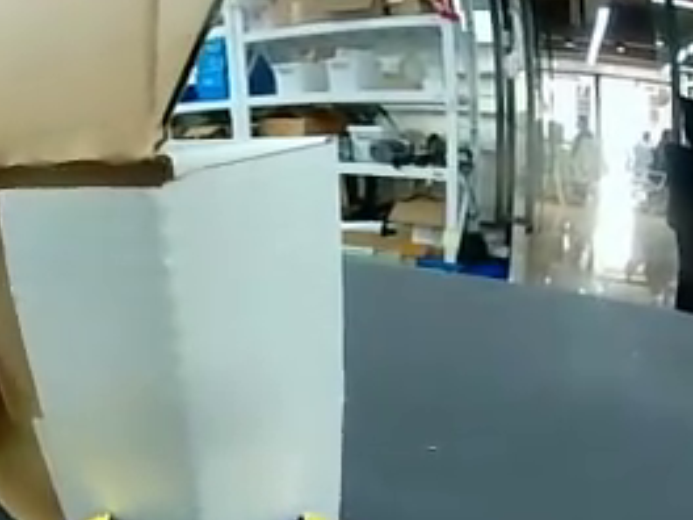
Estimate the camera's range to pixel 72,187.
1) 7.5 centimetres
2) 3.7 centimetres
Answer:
1) 7.5 centimetres
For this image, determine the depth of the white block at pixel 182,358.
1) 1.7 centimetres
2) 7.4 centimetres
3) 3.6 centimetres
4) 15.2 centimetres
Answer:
2) 7.4 centimetres
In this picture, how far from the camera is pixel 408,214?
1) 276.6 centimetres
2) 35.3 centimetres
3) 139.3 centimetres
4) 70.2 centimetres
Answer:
1) 276.6 centimetres
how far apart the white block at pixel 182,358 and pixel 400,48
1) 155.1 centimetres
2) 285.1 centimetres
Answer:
2) 285.1 centimetres
